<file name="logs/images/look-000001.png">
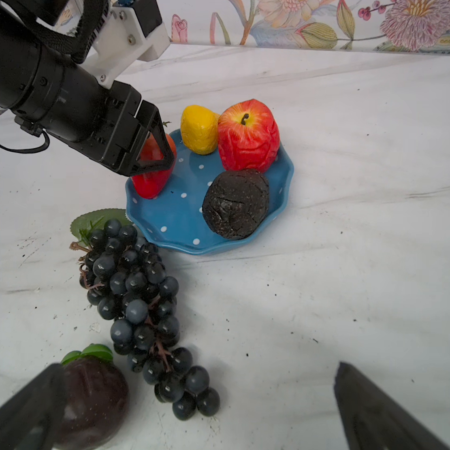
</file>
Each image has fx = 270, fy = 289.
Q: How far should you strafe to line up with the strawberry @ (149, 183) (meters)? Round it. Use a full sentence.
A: The side offset from the fingertips to the strawberry @ (149, 183) works out to 0.06 m left.
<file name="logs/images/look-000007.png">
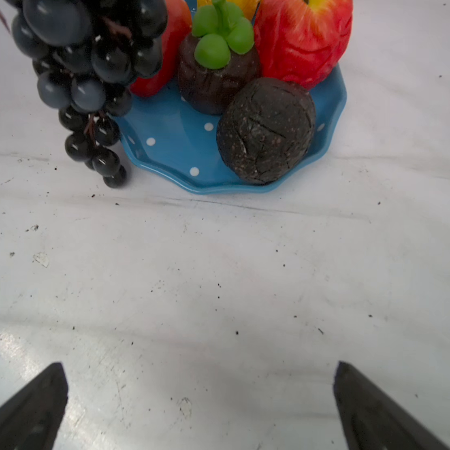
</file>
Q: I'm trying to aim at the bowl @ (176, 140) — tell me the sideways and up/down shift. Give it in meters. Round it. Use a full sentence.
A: To line the gripper up with the bowl @ (176, 140), it should move 0.02 m left and 0.05 m up.
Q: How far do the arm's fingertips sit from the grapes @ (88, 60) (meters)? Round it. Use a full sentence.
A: The distance from the fingertips to the grapes @ (88, 60) is 0.14 m.
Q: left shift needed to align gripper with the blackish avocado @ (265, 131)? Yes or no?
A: no
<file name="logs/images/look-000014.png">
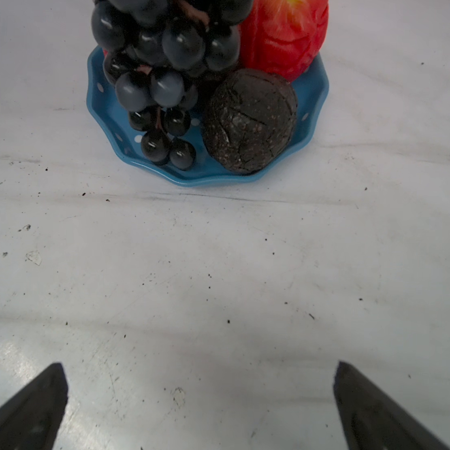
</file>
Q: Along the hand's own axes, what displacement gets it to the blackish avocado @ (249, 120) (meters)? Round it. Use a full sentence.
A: For the jaws to reach the blackish avocado @ (249, 120), they need to travel 0.03 m right, 0.07 m up and 0.11 m forward.
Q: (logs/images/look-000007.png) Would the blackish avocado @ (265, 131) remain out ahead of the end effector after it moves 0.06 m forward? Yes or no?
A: yes
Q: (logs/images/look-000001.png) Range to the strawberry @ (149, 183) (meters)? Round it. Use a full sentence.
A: The scene depth at the strawberry @ (149, 183) is 0.31 m.
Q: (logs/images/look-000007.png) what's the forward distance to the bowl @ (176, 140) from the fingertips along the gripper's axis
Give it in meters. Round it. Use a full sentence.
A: Only counting the approach direction, the bowl @ (176, 140) is forward of the fingertip plane by 0.16 m.
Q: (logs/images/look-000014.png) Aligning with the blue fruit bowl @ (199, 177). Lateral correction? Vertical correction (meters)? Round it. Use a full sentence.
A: For the TCP to aim directly at the blue fruit bowl @ (199, 177), the required in-plane correction is 0.00 m left and 0.03 m up.
